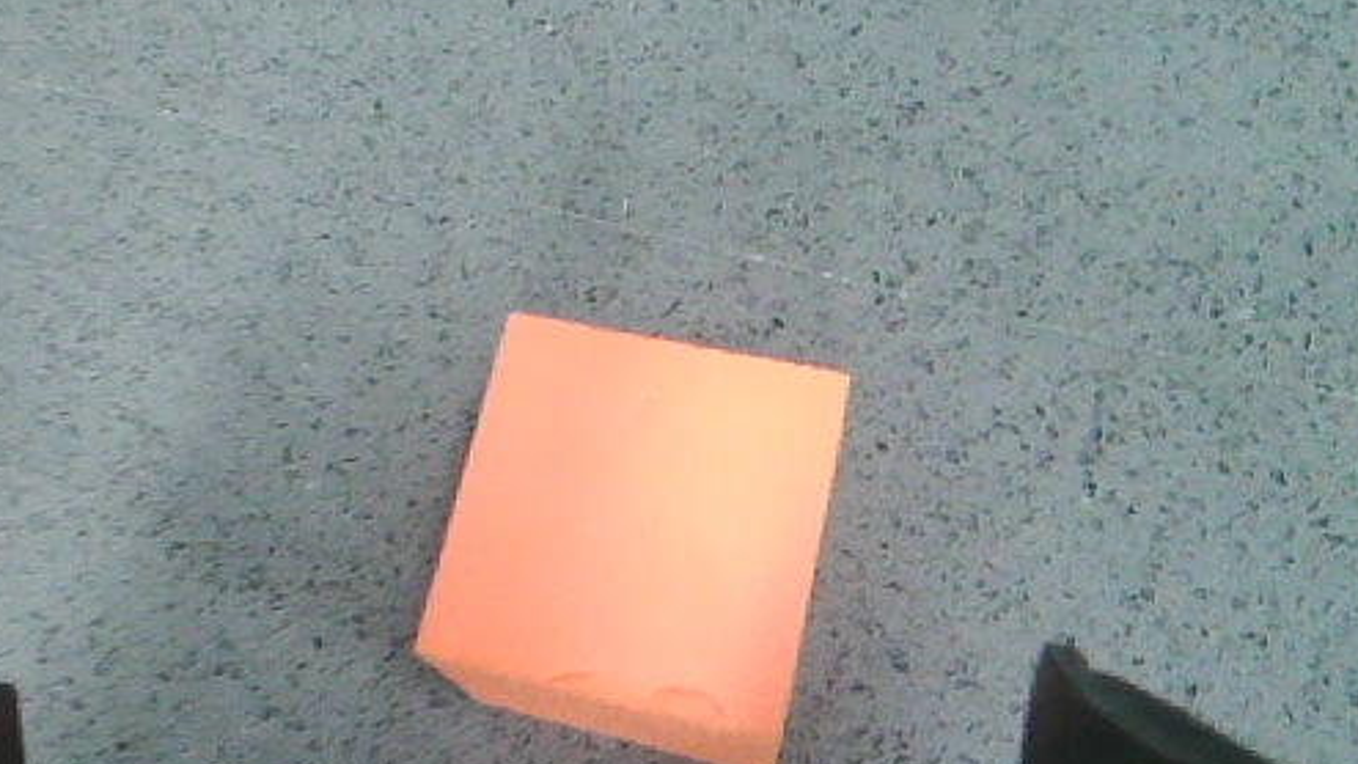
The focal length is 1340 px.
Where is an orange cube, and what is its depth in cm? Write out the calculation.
Location: (622, 586)
Edge pixels: (458, 501), (813, 576)
Apparent span = √((813 - 458)² + (576 - 501)²) = 363 px
Physical span ≈ 5.9 cm
Depth = focal length × physical span / apparent span = 1340 × 5.9 / 363 = 21.8 cm
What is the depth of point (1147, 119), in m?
0.288
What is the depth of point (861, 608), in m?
0.268
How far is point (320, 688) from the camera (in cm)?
28.2
